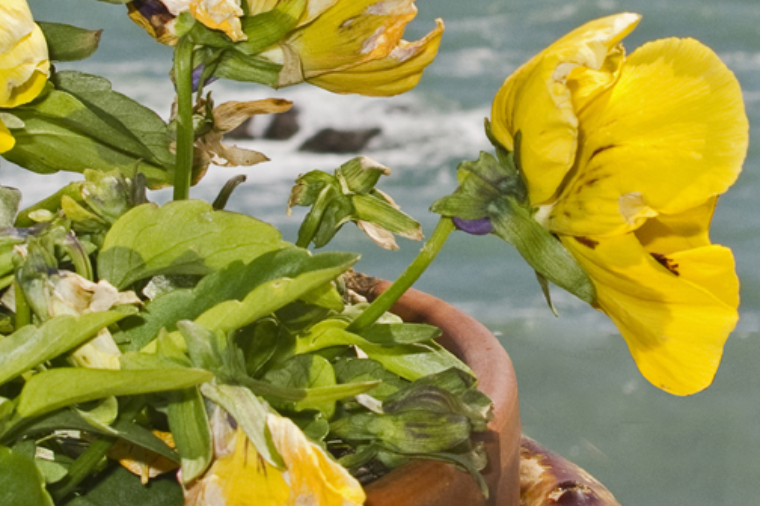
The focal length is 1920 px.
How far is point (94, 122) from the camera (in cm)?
35.3
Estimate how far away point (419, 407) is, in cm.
34.8
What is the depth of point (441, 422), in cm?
34.7
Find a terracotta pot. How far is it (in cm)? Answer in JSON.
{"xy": [391, 490], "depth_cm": 34.7}
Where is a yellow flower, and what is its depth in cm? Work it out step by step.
Location: (637, 182)
Opposite edges: (588, 23), (697, 390)
Apparent span = √((697 − 588)² + (390 − 23)²) = 383 px
Physical span ≈ 6.9 cm
Depth = focal length × physical span / apparent span = 1920 × 6.9 / 383 = 34.6 cm
